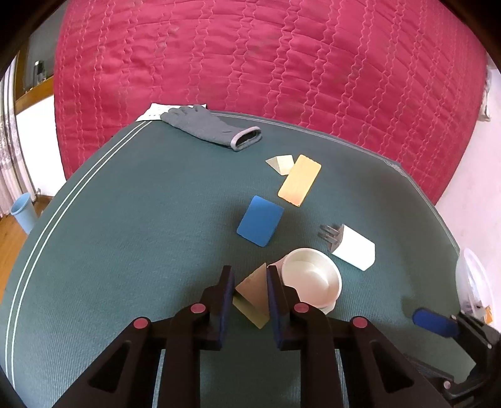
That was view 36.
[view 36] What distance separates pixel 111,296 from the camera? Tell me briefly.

108 mm from the camera.

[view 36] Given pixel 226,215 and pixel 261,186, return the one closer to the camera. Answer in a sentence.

Pixel 226,215 is nearer.

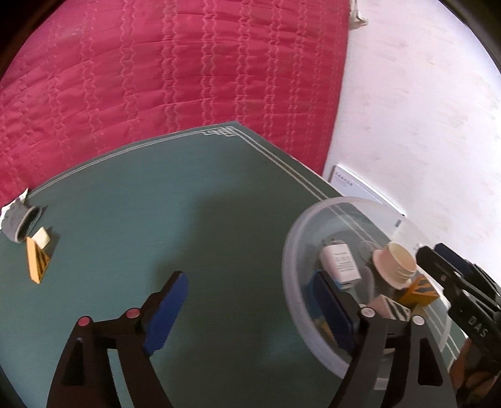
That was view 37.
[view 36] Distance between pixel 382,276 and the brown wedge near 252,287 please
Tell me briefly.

Roughly 151 mm.

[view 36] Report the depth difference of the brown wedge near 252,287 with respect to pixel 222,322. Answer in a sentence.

I'd say 47 mm.

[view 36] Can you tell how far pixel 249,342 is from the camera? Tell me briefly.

Looks like 111 mm.

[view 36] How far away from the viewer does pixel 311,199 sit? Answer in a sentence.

It's about 234 mm away.

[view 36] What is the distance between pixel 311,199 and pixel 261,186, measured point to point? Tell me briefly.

Estimated: 64 mm.

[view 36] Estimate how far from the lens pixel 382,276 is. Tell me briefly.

Around 169 mm.

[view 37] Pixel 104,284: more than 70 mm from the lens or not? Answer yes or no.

Yes.

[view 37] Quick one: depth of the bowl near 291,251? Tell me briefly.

Close to 161 mm.

